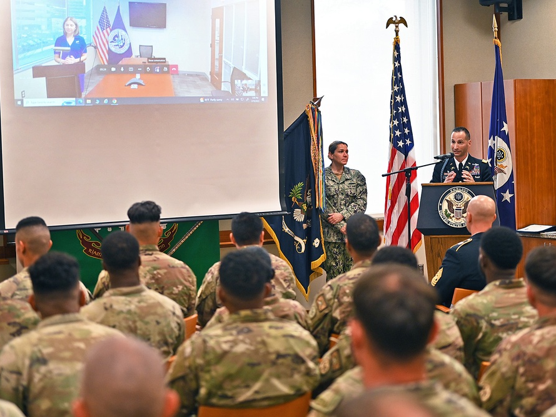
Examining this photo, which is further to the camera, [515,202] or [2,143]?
[515,202]

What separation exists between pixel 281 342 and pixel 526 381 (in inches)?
29.4

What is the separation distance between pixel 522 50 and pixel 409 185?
275cm

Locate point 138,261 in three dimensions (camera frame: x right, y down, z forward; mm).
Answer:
(-593, 226, 2924)

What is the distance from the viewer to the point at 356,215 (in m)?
3.49

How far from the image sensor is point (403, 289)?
143cm

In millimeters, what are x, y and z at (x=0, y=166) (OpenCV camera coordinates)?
(-2044, -309, 5084)

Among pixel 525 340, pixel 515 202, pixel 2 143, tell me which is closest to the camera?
pixel 525 340

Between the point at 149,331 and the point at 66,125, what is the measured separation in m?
2.98

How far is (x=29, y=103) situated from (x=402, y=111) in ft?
10.5

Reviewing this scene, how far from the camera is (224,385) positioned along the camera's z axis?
2.12 m

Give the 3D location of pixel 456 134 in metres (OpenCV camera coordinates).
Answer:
(1.48, -0.62, 5.64)

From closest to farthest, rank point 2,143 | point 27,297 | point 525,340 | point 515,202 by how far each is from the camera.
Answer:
point 525,340 < point 27,297 < point 2,143 < point 515,202

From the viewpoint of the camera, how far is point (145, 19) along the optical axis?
5.36 metres

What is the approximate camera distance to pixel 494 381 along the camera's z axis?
2036 millimetres

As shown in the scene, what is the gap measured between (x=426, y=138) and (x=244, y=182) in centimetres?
244

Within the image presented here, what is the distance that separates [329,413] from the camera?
61.8 inches

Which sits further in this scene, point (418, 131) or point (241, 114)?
point (418, 131)

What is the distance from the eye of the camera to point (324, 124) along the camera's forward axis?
6.80 meters

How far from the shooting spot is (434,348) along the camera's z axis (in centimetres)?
232

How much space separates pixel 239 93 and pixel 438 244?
80.5 inches

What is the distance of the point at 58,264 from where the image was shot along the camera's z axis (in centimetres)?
227

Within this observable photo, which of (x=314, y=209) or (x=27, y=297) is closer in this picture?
(x=27, y=297)
